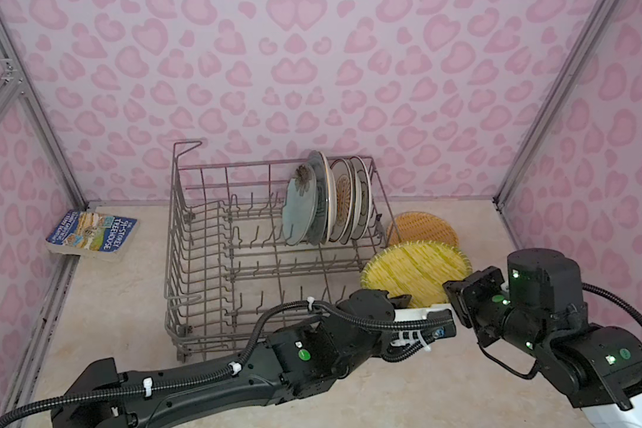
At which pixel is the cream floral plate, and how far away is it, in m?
(358, 168), 0.978 m
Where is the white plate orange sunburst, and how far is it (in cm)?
(345, 194), 96.6 cm
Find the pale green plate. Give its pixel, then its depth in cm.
(300, 198), 107.9 cm
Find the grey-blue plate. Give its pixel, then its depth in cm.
(318, 159), 95.7 cm
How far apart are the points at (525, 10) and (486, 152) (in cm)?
35.9
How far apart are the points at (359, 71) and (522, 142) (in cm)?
48.0
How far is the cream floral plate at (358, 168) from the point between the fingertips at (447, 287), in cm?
37.1
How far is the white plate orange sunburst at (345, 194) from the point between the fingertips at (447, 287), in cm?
33.7
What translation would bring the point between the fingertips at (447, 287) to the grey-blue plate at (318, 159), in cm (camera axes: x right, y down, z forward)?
-17.6, -24.9, 25.6
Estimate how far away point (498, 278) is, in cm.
60.0
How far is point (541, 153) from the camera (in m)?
1.10
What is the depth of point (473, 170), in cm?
120.3
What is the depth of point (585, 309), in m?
0.48
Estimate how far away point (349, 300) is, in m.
0.53
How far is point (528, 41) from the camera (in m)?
0.93
